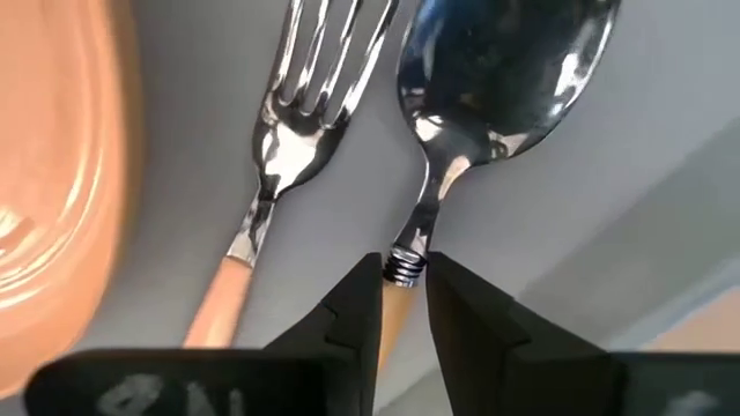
- Tell me the distance between the spoon at (508, 69) and the metal collar at (404, 266).
1: 0.027 m 2: 0.039 m 3: 0.056 m
- 3: 0.056 m
- need distance the fork at (289, 127) to the surface at (296, 45)
- 0.020 m
- How far away from the viewer does the fork at (289, 127) sit?
1: 0.048 m 2: 0.380 m 3: 0.095 m 4: 0.190 m
- 3: 0.095 m
- Which one is deeper in the image, the metal collar at (404, 266) or the spoon at (508, 69)?
1: the spoon 2: the metal collar
- 2: the metal collar
- How far is the surface at (53, 194) located from the surface at (167, 47)?
1: 0.057 m 2: 0.012 m 3: 0.006 m 4: 0.027 m
- 1: 0.057 m
